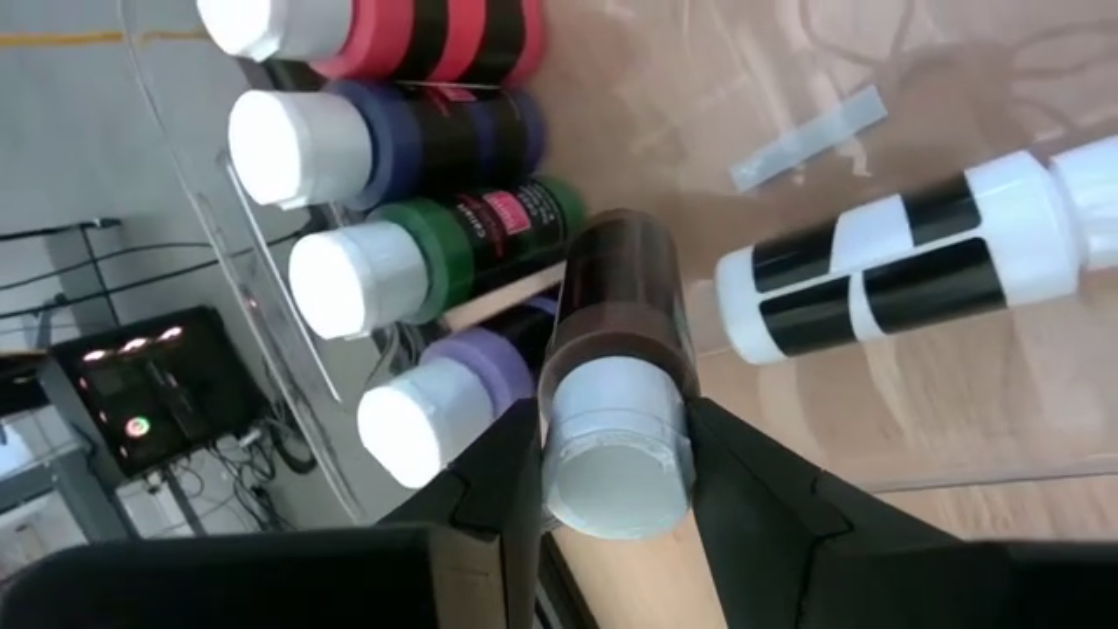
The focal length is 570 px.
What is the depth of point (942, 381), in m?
0.154
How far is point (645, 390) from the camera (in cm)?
9.8
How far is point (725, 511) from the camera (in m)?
0.083
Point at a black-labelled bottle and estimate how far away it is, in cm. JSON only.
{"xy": [619, 381], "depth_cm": 9.9}
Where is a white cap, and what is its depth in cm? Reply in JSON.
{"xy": [355, 264], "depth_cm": 12.7}
